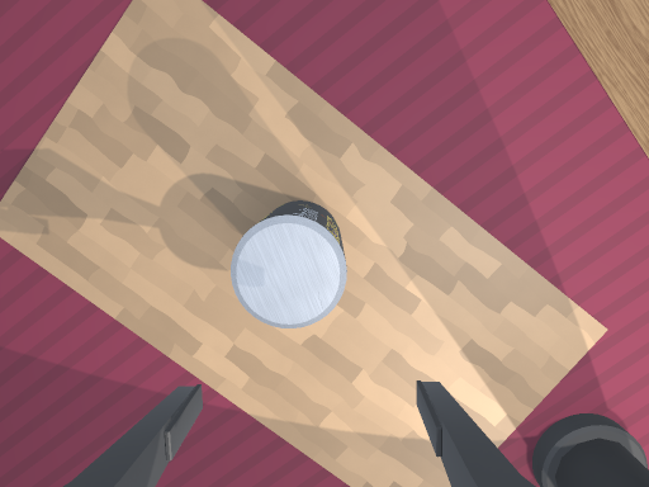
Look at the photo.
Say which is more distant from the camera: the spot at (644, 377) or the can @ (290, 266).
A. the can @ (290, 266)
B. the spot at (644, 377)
B.
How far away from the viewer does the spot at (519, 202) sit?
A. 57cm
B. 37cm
B.
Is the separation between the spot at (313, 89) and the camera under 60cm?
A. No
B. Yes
B.
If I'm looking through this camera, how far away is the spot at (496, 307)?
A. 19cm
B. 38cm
B.
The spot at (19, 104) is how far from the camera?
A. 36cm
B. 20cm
A.
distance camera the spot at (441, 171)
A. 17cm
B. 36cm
B.
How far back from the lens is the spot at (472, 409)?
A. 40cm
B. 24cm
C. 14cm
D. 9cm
A.
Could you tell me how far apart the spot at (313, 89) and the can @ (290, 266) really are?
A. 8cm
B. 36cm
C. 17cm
C.
